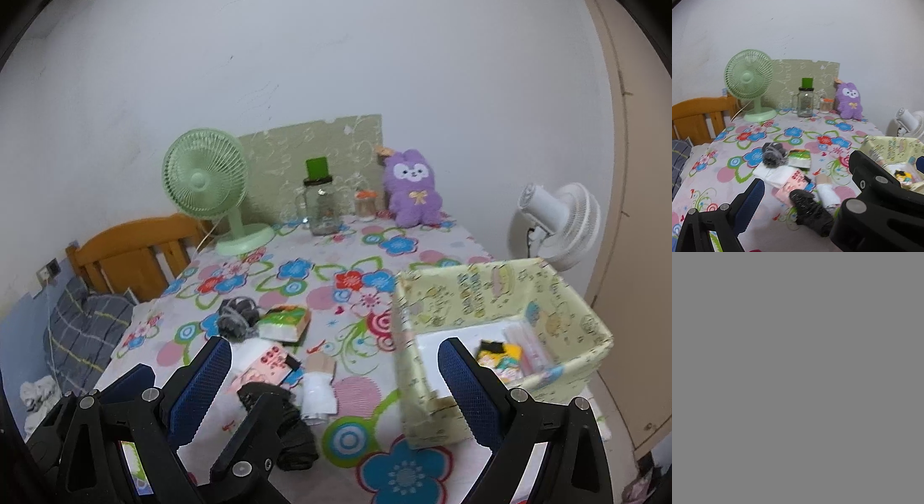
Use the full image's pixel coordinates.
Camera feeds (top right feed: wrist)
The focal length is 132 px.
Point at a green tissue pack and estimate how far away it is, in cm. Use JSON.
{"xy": [800, 159], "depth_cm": 29.4}
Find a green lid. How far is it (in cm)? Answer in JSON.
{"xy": [807, 82], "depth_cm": 54.8}
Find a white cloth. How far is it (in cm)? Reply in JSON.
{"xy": [771, 174], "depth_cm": 27.6}
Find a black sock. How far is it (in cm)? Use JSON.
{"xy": [813, 213], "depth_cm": 19.3}
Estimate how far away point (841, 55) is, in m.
0.600
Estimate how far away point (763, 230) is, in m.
0.180
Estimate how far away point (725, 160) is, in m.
0.320
